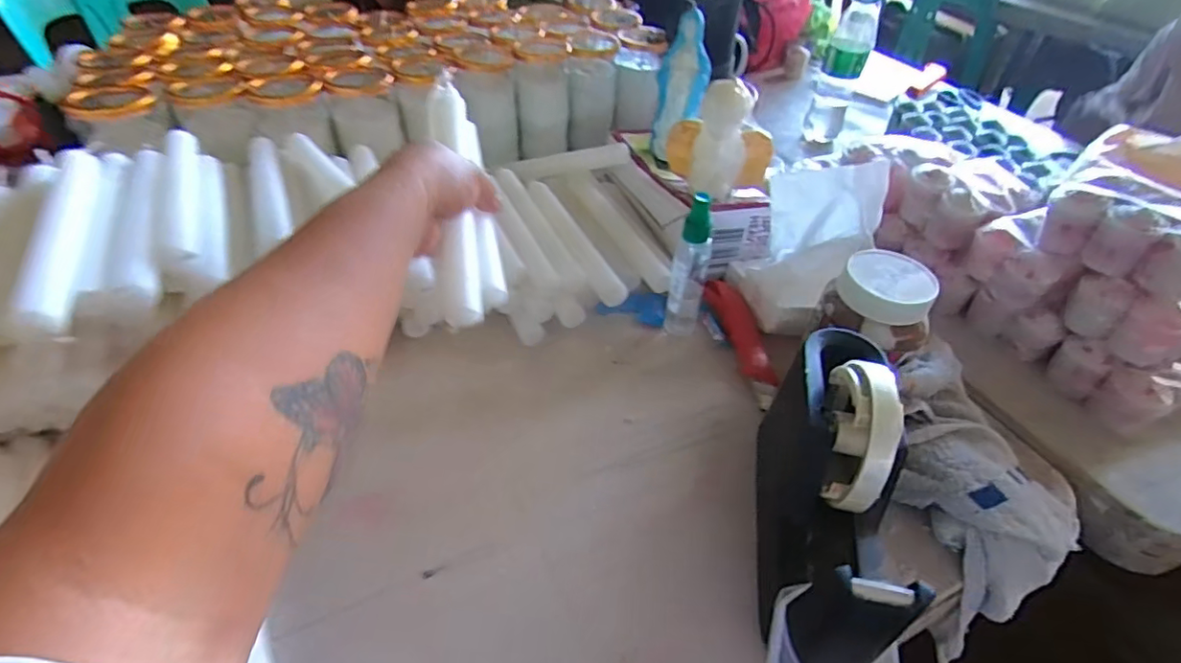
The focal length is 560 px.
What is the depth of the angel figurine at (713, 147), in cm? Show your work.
Edge pixels: (720, 79), (719, 201)
Real size ≈ 11.8 cm
Size in pixels = √((720 - 719)² + (201 - 79)²) = 122 px
Depth = focal length × real size / size in pixels = 560 × 11.8 / 122 = 54.2 cm
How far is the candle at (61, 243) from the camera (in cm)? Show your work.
Edge pixels: (83, 151), (32, 336)
Real size ≈ 11.9 cm
Size in pixels = √((83 - 32)² + (336 - 151)²) = 192 px
Depth = focal length × real size / size in pixels = 560 × 11.9 / 192 = 34.7 cm
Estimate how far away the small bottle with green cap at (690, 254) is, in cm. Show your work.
Edge pixels: (704, 192), (676, 334)
Real size ≈ 12.2 cm
Size in pixels = √((704 - 676)² + (334 - 192)²) = 145 px
Depth = focal length × real size / size in pixels = 560 × 12.2 / 145 = 47.1 cm
